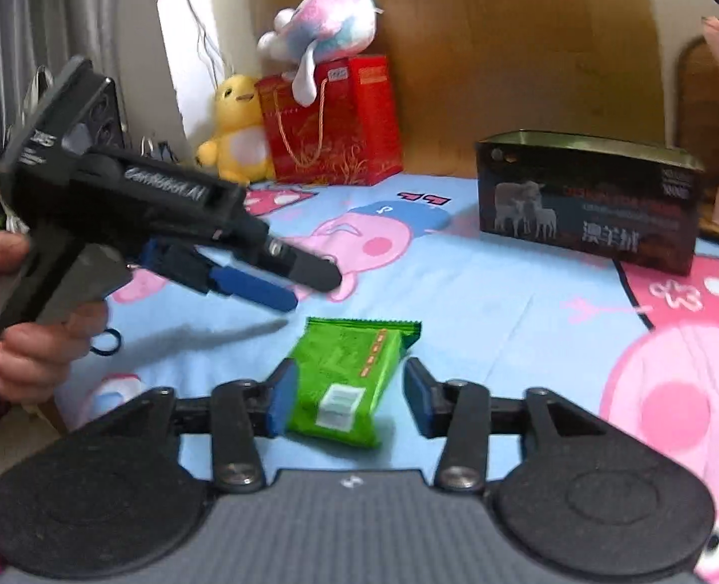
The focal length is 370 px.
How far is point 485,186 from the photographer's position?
305mm

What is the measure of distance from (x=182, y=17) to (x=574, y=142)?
87.2 cm

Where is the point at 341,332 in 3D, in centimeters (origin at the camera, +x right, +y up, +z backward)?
(-0.9, -2.1, -19.5)

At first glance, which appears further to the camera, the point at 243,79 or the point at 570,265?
the point at 243,79

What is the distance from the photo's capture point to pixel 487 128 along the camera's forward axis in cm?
48.6

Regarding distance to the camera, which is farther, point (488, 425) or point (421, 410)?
point (421, 410)

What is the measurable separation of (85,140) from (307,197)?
37.8 cm

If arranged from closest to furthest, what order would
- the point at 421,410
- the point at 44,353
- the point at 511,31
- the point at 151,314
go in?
the point at 421,410
the point at 44,353
the point at 151,314
the point at 511,31

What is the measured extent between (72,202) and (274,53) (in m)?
0.50

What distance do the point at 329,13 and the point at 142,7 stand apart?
0.64 m

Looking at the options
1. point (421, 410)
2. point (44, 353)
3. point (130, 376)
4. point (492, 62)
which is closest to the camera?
point (421, 410)

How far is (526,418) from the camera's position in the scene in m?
0.08

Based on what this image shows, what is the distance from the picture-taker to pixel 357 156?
20.52 inches

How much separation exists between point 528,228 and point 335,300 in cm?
17.4

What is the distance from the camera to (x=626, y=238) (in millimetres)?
231

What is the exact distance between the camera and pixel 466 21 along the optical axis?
1.334 ft

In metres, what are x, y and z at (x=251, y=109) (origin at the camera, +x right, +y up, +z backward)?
(-0.185, 0.313, -0.569)

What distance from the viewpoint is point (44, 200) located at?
0.13 meters

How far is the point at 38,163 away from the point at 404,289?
238 millimetres

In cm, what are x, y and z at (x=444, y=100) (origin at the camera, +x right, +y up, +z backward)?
(13.0, 28.7, -50.0)

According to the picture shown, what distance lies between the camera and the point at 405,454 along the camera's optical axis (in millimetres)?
150

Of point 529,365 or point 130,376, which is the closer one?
point 529,365

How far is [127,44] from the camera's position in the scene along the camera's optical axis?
727mm
